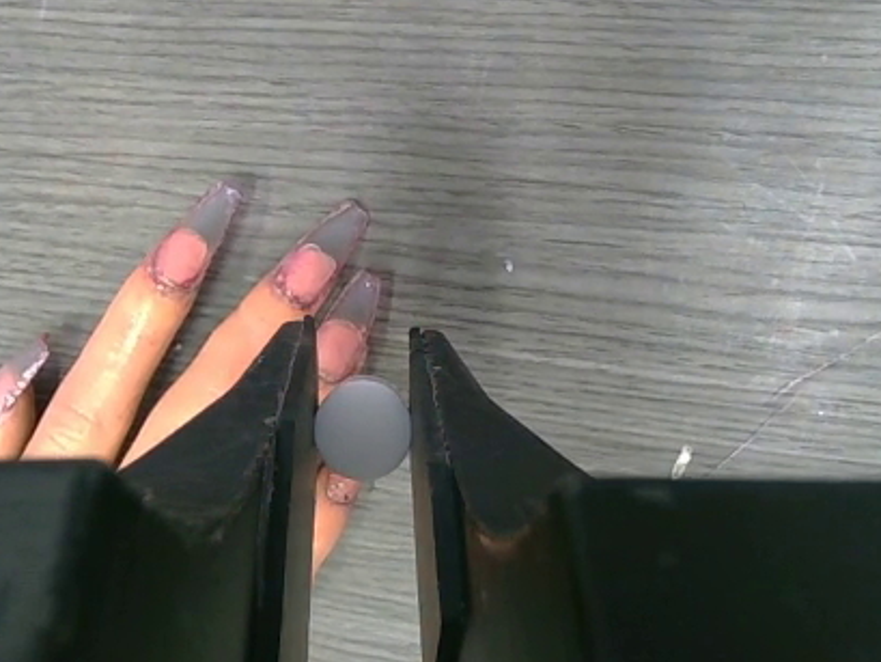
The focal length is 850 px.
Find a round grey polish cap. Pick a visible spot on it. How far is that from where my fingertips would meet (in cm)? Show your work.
Where the fingertips would meet: pixel (368, 353), depth ≈ 14.9 cm
Round grey polish cap: pixel (365, 419), depth ≈ 11.2 cm
Ahead = object depth − fingertip depth = 11.2 − 14.9 = -3.7 cm
Right of the fingertips ≈ 0.0 cm
Down from the fingertips ≈ 0.4 cm
Straight-line distance = √(ahead² + right² + down²) = √((-3.7)² + 0.0² + 0.4²) = 3.7 cm
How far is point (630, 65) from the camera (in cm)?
15.8
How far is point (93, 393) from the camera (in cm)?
16.9
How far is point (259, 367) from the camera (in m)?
0.120
